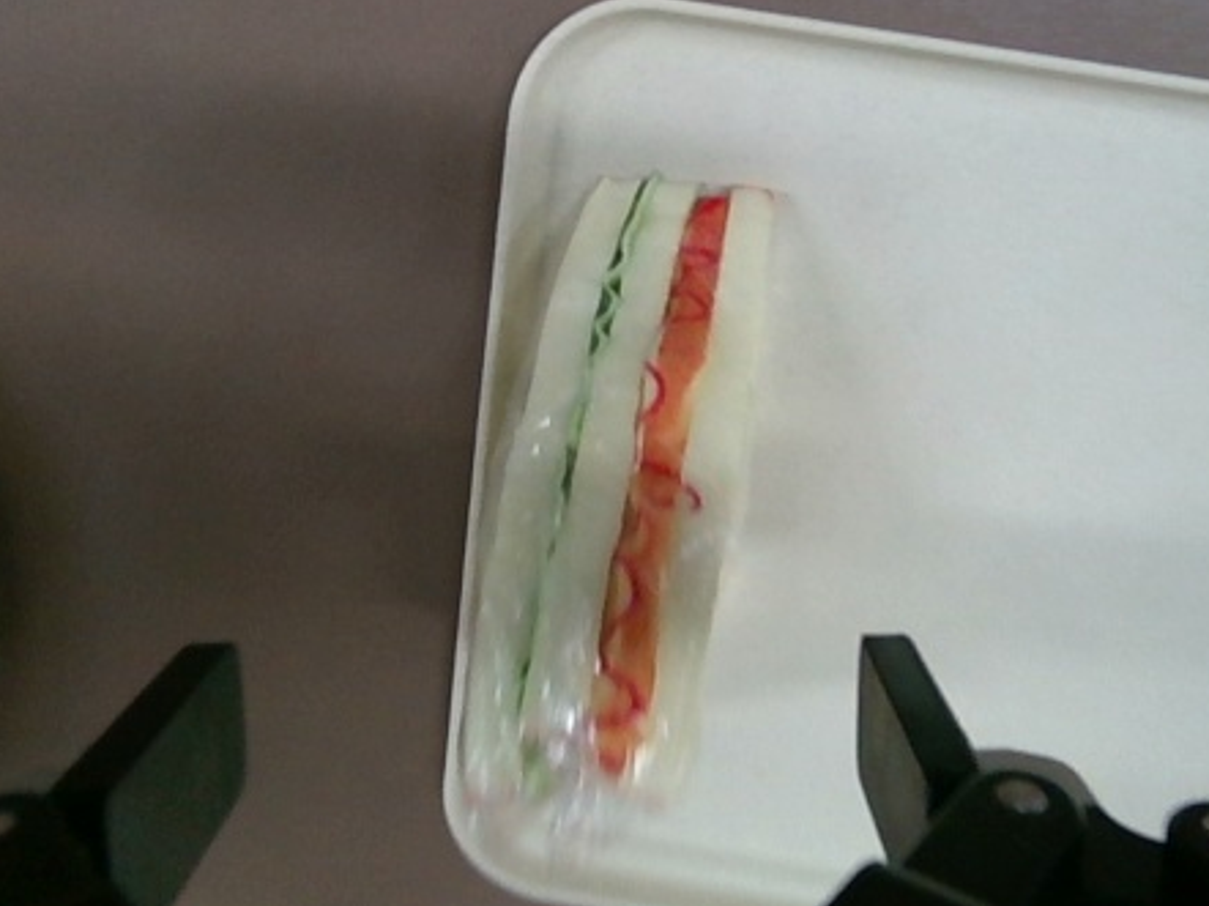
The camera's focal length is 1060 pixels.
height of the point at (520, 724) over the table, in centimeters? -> 9.9cm
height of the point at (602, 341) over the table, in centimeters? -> 3.6cm
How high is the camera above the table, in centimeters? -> 28.0cm
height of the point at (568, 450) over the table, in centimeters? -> 5.7cm
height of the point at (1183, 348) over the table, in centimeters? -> 0.0cm
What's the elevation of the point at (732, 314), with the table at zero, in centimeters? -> 2.5cm
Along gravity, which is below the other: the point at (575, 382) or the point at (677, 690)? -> The point at (575, 382)
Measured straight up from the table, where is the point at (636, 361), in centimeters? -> 4.0cm
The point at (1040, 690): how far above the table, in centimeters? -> 0.0cm
